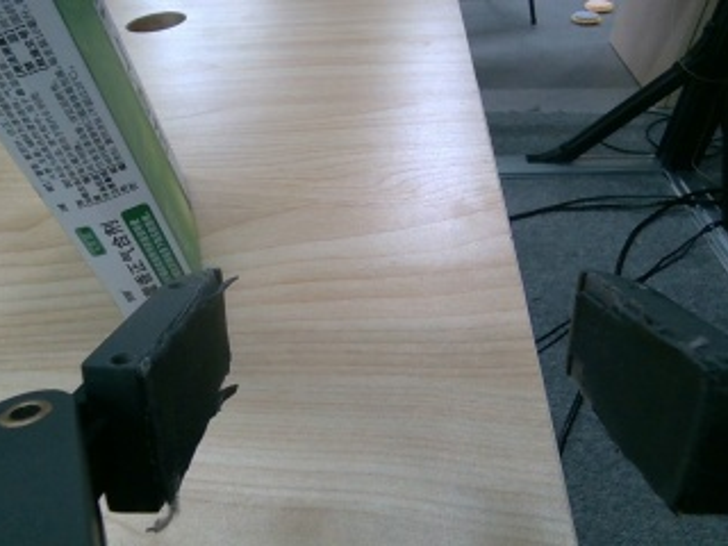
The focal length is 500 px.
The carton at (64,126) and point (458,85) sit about 225 millimeters from each other.
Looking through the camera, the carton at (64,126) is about 120 millimeters away.
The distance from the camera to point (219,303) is 94 millimeters.
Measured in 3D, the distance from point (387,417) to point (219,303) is 68 millimeters.
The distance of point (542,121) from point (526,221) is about 479 millimeters.
